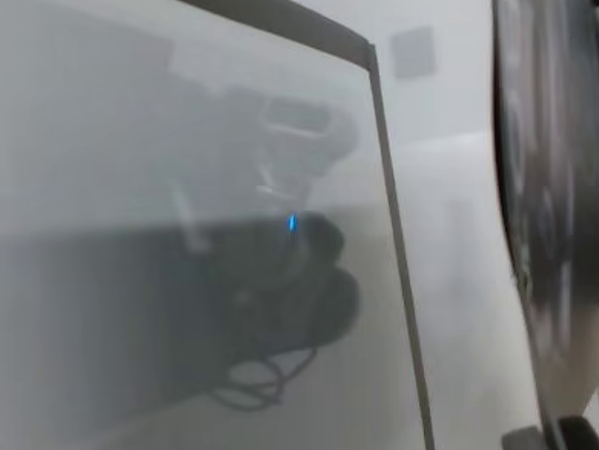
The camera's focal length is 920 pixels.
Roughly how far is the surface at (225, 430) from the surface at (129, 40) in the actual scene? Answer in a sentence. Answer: Taking depth into account, the surface at (225, 430) and the surface at (129, 40) are 0.112 m apart.
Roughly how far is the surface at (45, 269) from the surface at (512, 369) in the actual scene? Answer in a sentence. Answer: Taking depth into account, the surface at (45, 269) and the surface at (512, 369) are 0.513 m apart.
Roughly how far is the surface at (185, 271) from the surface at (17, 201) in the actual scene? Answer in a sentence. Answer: Taking depth into account, the surface at (185, 271) and the surface at (17, 201) are 0.069 m apart.
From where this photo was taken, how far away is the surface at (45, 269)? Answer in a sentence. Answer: The surface at (45, 269) lies at roughly 0.205 m from the camera.
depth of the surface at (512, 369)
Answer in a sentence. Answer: The range from the camera to the surface at (512, 369) is 0.663 m.
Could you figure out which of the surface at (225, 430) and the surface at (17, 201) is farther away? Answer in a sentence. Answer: For the surface at (225, 430) versus the surface at (17, 201), the deeper object is the surface at (225, 430).
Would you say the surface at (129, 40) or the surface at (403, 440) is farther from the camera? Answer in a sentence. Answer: Of the surface at (129, 40) and the surface at (403, 440), the one sitting further away is the surface at (403, 440).
